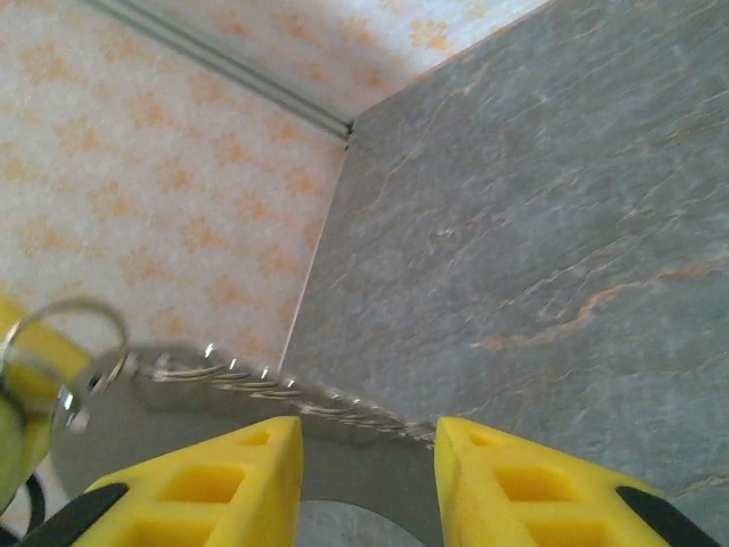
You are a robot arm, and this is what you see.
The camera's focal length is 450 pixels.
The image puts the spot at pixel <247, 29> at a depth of 60 centimetres.
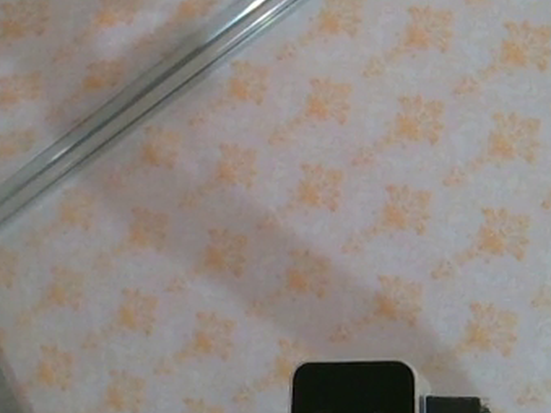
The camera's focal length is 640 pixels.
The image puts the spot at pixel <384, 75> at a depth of 69 centimetres.
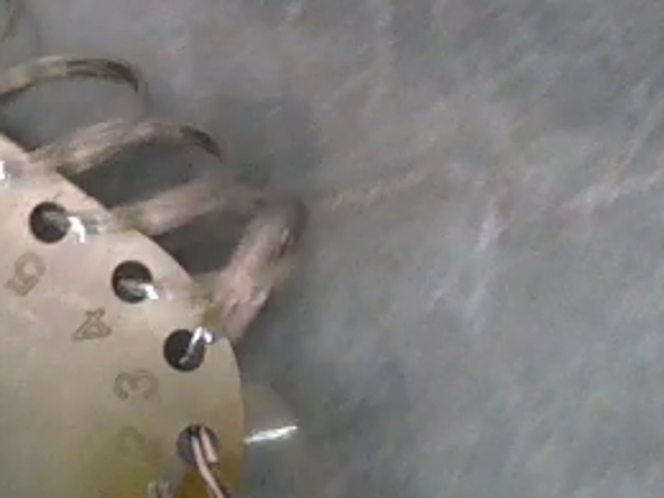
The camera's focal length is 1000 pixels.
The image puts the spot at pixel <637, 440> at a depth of 13 centimetres.
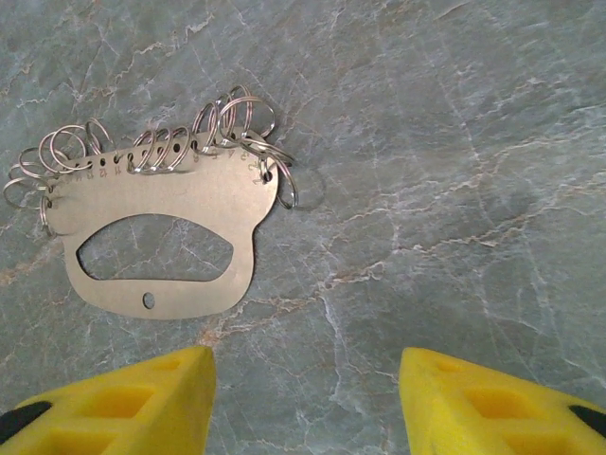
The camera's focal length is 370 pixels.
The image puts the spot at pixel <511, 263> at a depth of 11 centimetres.
